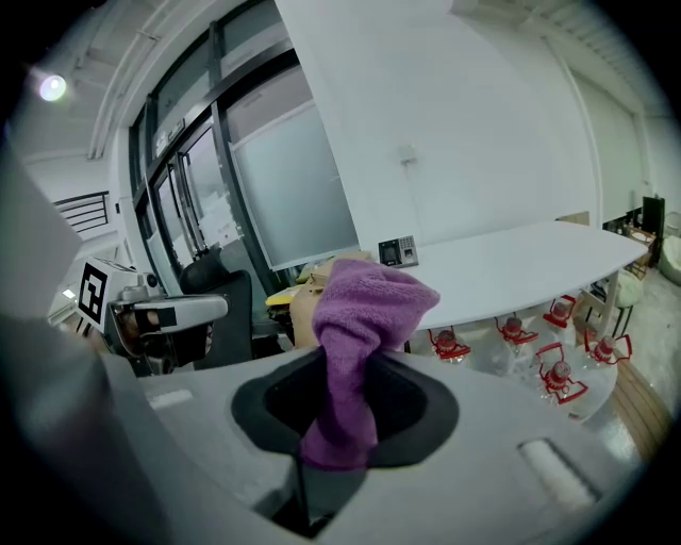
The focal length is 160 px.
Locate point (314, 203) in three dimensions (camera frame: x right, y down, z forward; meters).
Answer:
(-0.221, -0.517, 1.198)

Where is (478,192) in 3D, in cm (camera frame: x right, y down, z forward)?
(73.8, -42.3, 66.9)

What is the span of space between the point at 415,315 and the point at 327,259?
1275mm

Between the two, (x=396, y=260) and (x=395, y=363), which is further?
(x=396, y=260)

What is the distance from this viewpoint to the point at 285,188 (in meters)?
1.193

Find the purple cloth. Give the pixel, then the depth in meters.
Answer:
(368,303), 0.095 meters

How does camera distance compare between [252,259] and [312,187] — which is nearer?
[312,187]

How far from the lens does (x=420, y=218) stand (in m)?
0.791

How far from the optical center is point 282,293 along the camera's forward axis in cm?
113.1

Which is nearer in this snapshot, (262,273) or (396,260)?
(396,260)

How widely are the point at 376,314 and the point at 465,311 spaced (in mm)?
324

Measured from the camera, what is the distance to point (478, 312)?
0.273 metres

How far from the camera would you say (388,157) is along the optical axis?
715 mm

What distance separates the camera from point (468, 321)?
0.276 metres

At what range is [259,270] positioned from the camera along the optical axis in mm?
1385

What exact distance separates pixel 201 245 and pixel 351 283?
6.880ft

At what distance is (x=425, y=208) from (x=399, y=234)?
199 mm

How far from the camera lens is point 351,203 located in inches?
32.41
